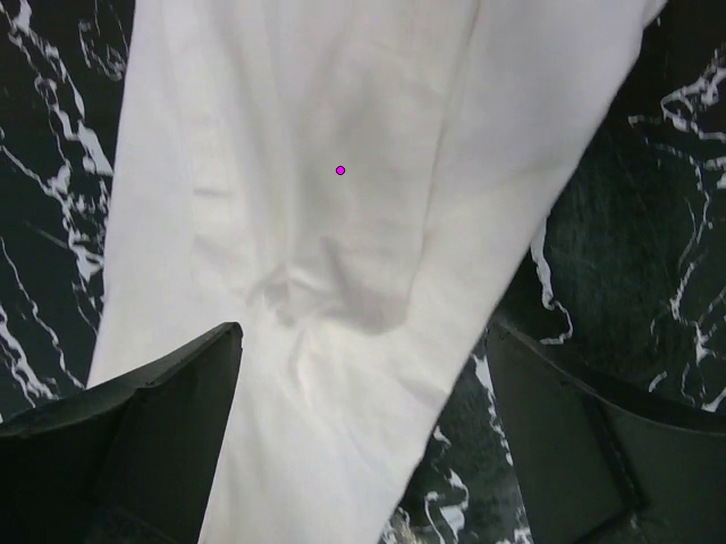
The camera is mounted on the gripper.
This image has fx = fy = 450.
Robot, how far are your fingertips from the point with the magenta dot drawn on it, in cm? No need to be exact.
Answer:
10
